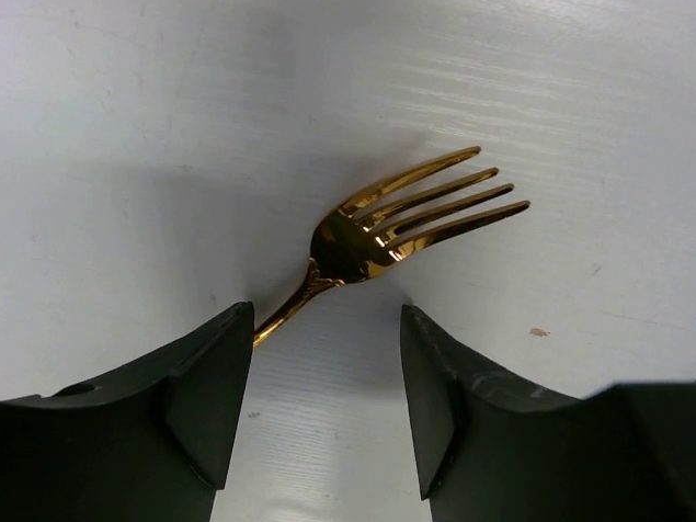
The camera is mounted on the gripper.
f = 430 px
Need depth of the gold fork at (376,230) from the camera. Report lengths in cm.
~12.9cm.
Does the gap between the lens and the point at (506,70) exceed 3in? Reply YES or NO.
YES.
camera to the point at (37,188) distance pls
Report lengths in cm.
~12.9cm.
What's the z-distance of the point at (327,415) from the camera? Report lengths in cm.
~18.3cm.
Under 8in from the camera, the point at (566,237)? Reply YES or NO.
YES.
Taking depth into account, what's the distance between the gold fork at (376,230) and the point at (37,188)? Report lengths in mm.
~104mm.
